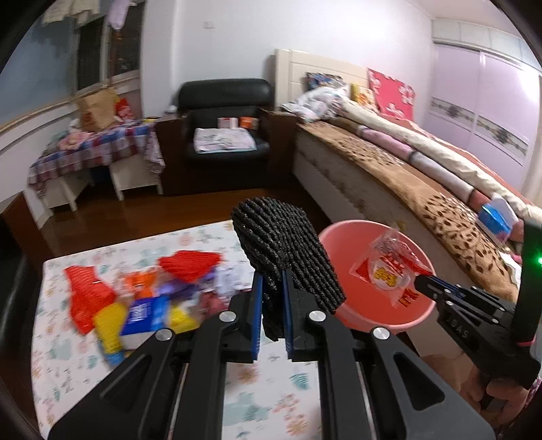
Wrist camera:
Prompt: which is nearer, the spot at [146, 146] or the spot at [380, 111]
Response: the spot at [146, 146]

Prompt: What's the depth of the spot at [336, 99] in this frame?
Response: approximately 4.0 feet

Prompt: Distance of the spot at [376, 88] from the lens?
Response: approximately 5.5 feet

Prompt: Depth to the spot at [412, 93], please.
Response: approximately 5.9 feet

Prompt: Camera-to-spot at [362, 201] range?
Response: approximately 2.6 feet

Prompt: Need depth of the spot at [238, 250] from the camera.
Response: approximately 1.1 feet

